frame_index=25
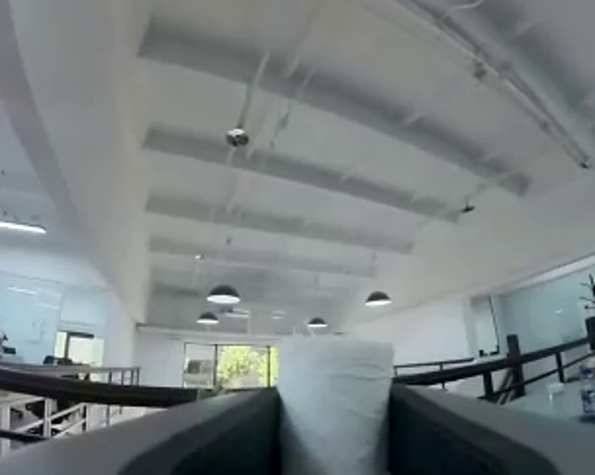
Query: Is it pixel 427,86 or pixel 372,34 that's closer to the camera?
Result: pixel 372,34
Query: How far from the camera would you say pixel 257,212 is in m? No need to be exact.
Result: 5.1
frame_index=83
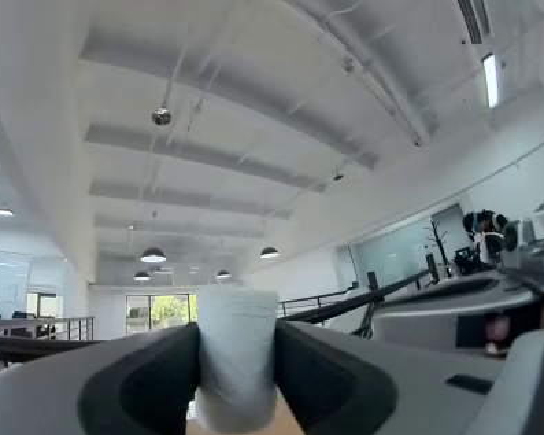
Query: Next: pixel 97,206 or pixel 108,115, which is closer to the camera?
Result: pixel 108,115
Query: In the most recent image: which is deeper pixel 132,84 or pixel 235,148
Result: pixel 235,148
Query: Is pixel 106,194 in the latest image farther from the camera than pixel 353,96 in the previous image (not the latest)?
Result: Yes.
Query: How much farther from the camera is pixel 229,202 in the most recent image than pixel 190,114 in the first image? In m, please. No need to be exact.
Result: 2.0
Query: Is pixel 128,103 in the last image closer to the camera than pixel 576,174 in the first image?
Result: Yes.
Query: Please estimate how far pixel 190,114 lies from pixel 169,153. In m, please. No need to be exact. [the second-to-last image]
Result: 0.6
